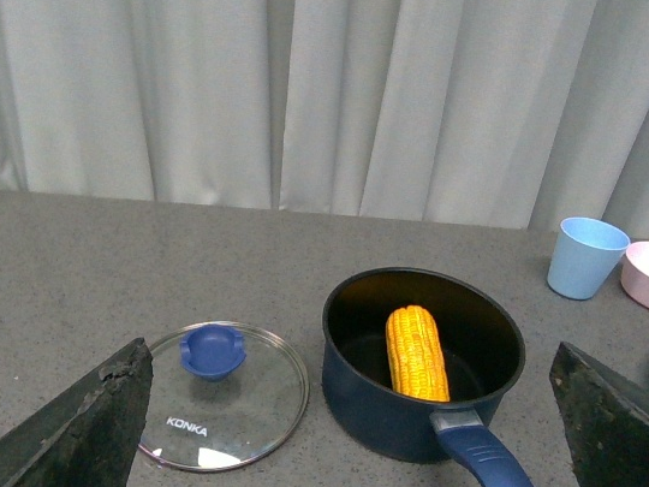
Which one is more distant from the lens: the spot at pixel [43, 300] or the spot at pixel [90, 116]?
the spot at pixel [90, 116]
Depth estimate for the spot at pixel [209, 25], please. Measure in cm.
61.2 centimeters
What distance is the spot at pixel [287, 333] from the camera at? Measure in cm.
50.6 centimeters
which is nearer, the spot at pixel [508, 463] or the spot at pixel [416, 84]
the spot at pixel [508, 463]
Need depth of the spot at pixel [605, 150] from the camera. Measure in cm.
69.8 centimeters
